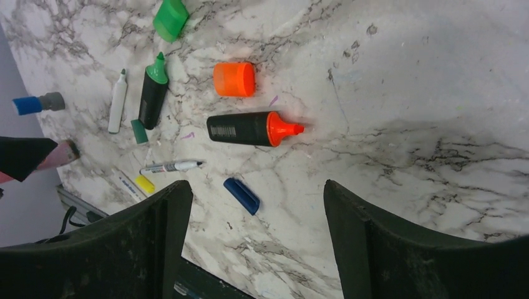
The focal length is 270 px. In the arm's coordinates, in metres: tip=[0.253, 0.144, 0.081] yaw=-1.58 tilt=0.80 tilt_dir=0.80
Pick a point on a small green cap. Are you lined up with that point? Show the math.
Small green cap: at (171, 17)
Going straight down, the gripper lands at: (315, 150)
Gap right in the picture ≈ -0.129 m
Gap up in the picture ≈ 0.099 m
Picture right, in the arm's axes = (cos(yaw), sin(yaw)) = (cos(-1.58), sin(-1.58)) = (-0.009, -1.000)
Picture up, in the arm's axes = (-sin(yaw), cos(yaw)) = (1.000, -0.009)
Move = gap right × picture right + gap up × picture up = -0.129 × (-0.009, -1.000) + 0.099 × (1.000, -0.009) = (0.100, 0.128) m
Goal = tip + move = (0.253, 0.144) + (0.100, 0.128) = (0.353, 0.272) m
Length of the move = √(0.100² + 0.128²) = 0.162 m
Lined up (within 0.02 m)? 0.162 ≥ 0.02, so no
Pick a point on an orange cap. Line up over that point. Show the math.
Orange cap: at (234, 76)
Going straight down, the gripper lands at: (315, 150)
Gap right in the picture ≈ -0.061 m
Gap up in the picture ≈ 0.052 m
Picture right, in the arm's axes = (cos(yaw), sin(yaw)) = (cos(-1.58), sin(-1.58)) = (-0.009, -1.000)
Picture up, in the arm's axes = (-sin(yaw), cos(yaw)) = (1.000, -0.009)
Move = gap right × picture right + gap up × picture up = -0.061 × (-0.009, -1.000) + 0.052 × (1.000, -0.009) = (0.053, 0.061) m
Goal = tip + move = (0.253, 0.144) + (0.053, 0.061) = (0.306, 0.205) m
Length of the move = √(0.053² + 0.061²) = 0.081 m
Already lined up (within 0.02 m)? 0.081 ≥ 0.02, so no
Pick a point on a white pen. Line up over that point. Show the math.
White pen: at (175, 166)
Going straight down, the gripper lands at: (315, 150)
Gap right in the picture ≈ -0.167 m
Gap up in the picture ≈ -0.051 m
Picture right, in the arm's axes = (cos(yaw), sin(yaw)) = (cos(-1.58), sin(-1.58)) = (-0.009, -1.000)
Picture up, in the arm's axes = (-sin(yaw), cos(yaw)) = (1.000, -0.009)
Move = gap right × picture right + gap up × picture up = -0.167 × (-0.009, -1.000) + (-0.051) × (1.000, -0.009) = (-0.049, 0.167) m
Goal = tip + move = (0.253, 0.144) + (-0.049, 0.167) = (0.204, 0.311) m
Length of the move = √((-0.049)² + 0.167²) = 0.174 m
Already lined up (within 0.02 m)? 0.174 ≥ 0.02, so no
